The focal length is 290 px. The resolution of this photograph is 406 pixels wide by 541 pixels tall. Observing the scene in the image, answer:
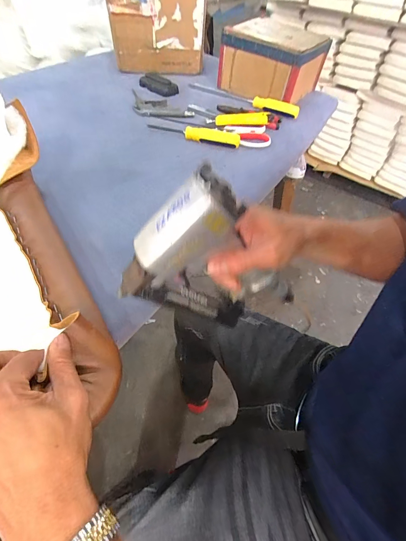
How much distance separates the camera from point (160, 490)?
441 mm

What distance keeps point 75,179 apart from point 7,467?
1.452 ft

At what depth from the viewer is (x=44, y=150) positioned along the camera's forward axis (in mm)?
548

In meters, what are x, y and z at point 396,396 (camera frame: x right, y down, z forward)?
(0.165, 0.107, 0.248)

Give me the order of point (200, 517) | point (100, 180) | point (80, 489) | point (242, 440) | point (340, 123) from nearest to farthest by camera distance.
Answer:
point (80, 489), point (200, 517), point (242, 440), point (100, 180), point (340, 123)

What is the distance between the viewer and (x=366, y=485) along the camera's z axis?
0.275 meters

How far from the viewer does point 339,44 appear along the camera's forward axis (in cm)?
138.3

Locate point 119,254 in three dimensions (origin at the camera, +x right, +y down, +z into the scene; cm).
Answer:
(-11.9, -2.3, 41.6)

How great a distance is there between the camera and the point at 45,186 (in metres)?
0.479

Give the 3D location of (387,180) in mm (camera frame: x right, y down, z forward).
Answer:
(1080, -530, 1705)

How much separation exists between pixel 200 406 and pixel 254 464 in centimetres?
53.8

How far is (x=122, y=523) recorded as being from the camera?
16.31 inches

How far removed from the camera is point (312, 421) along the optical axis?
401 mm

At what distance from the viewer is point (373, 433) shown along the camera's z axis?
0.891 ft

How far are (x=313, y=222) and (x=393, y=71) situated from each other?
1.561m

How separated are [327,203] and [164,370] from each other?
1388 mm

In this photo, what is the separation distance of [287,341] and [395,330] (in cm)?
28.7

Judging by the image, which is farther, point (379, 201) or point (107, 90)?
point (379, 201)

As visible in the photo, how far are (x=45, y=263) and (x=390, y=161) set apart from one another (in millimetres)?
1898

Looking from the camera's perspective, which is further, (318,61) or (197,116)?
(318,61)

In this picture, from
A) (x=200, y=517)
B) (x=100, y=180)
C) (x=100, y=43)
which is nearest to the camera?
(x=200, y=517)

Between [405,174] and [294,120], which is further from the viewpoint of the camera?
[405,174]

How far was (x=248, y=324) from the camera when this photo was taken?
0.593 metres
